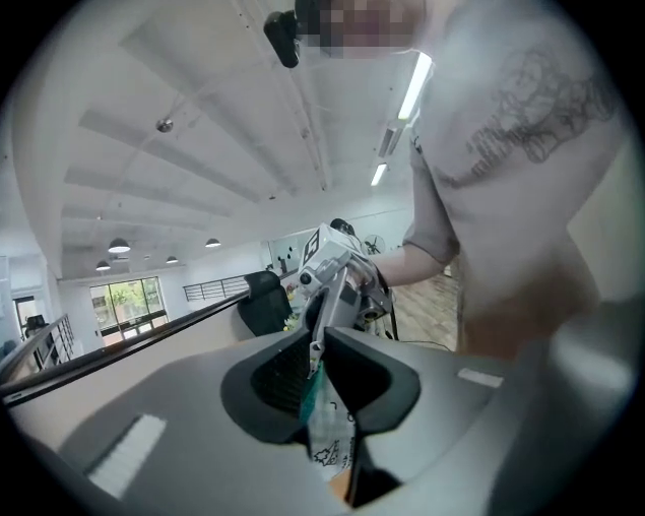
Q1. please estimate depth for point (327, 197)
Measure in m.
A1. 5.40

Q2. Compute the depth of point (222, 221) in camera coordinates. Measure in m.
A2. 5.59

Q3. How far apart are point (402, 210) and point (272, 312) in real space, point to point? Measure in m.
A3. 5.62

Q4. How far off is point (272, 312) from whoever took this picture? Measure in m.
A4. 1.07

Q5. the camera and point (281, 115) less than 0.9m apart? True or false?
A5. False.

Q6. Tell me how far into the scene point (402, 210) sits, measured from the camera. Measure in m.
A6. 5.10

